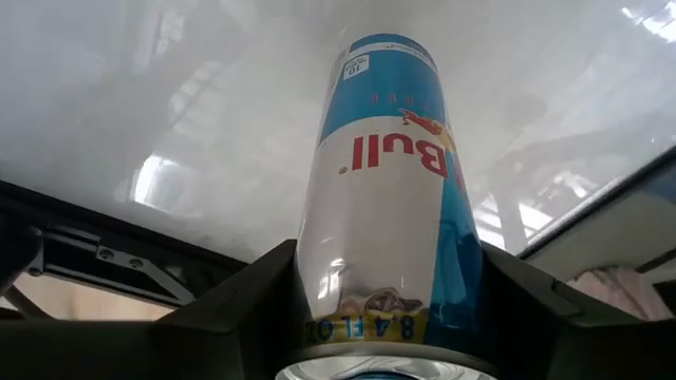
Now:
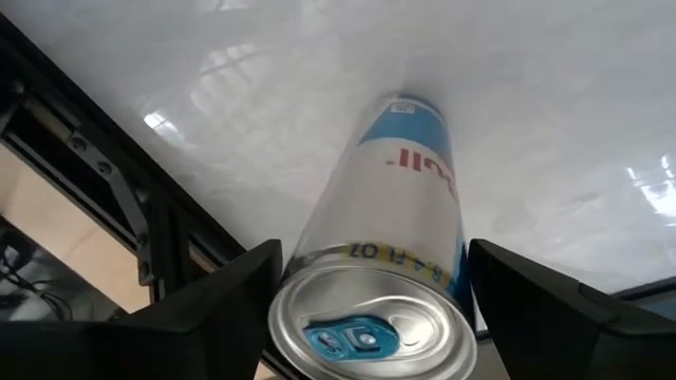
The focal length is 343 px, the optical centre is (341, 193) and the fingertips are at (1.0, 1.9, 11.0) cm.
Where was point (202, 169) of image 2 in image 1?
[212, 227]
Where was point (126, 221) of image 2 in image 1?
[170, 294]
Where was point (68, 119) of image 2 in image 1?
[88, 238]
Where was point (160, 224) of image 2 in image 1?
[200, 287]
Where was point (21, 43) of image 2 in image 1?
[22, 195]
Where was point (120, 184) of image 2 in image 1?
[154, 269]
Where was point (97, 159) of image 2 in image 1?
[127, 259]
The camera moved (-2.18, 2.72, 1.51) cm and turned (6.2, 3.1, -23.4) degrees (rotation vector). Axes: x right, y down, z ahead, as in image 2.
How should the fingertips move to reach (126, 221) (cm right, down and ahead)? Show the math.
Match in image 1: (170, 294)
Lens distortion: small
Without the rotation = (170, 294) rotated by (-6.2, -3.1, 23.4) degrees = (106, 253)
Parallax in y = 253 − 221 = 32 px
Pixels from centre = 253 − 193 = 60 px
Depth = (focal length × move down − pixels from centre × move ahead) ÷ parallax = (343 × 2.72 − 60 × 1.51) ÷ 32 = (932.96 − 90.6) ÷ 32 = 842.36 ÷ 32 = 26.3 cm
Right of the camera = (x − centre x) × depth ÷ focal length = (126 − 341) × 26.3 ÷ 343 = -16.5 cm
Down from the camera = (y − centre y) × depth ÷ focal length = (221 − 193) × 26.3 ÷ 343 = 2.1 cm
From the fingertips = (right, down, depth) − fingertips = (-16.5, 2.1, 26.3) − (1.0, 1.9, 11.0) = (-17.5, 0.2, 15.3) cm
If I closed now, would that point be between the fingertips? no
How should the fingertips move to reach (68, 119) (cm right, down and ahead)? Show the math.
Match in image 1: (88, 238)
Lens distortion: small
Without the rotation = (88, 238) rotated by (-6.2, -3.1, 23.4) degrees = (53, 164)
Parallax in y = 164 − 119 = 45 px
Pixels from centre = 164 − 193 = -29 px
Depth = (focal length × move down − pixels from centre × move ahead) ÷ parallax = (343 × 2.72 − (-29) × 1.51) ÷ 45 = (932.96 − (-43.79)) ÷ 45 = 976.75 ÷ 45 = 21.7 cm
Right of the camera ≈ -17.5 cm
Down from the camera ≈ -4.8 cm
From the fingertips = (right, down, depth) − fingertips = (-17.5, -4.8, 21.7) − (1.0, 1.9, 11.0) = (-18.5, -6.7, 10.7) cm
If I closed now, would that point be between the fingertips? no
